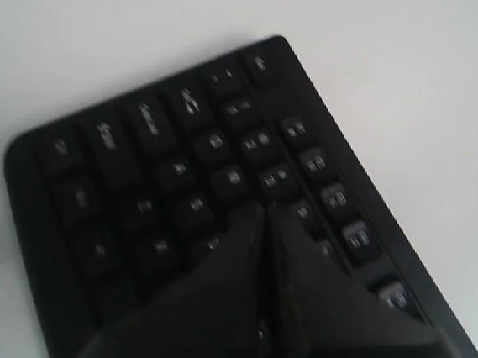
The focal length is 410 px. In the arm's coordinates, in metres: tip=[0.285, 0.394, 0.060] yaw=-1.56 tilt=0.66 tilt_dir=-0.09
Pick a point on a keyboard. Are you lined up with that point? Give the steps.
Keyboard: at (127, 187)
Spot straight below the gripper: (247, 260)
Offset right in the image: about -0.052 m
Offset up in the image: about 0.029 m
Image right, in the arm's axes = (cos(yaw), sin(yaw)) = (cos(-1.56), sin(-1.56)) = (0.011, -1.000)
Image up, in the arm's axes = (-sin(yaw), cos(yaw)) = (1.000, 0.011)
Move = offset right * image right + offset up * image up = -0.052 * (0.011, -1.000) + 0.029 * (1.000, 0.011) = (0.028, 0.052) m
New position = tip + move = (0.285, 0.394) + (0.028, 0.052) = (0.313, 0.446) m
Distance to move = sqrt(0.028^2 + 0.052^2) = 0.059 m
Lined up (within 0.02 m)? 0.059 >= 0.02, so no
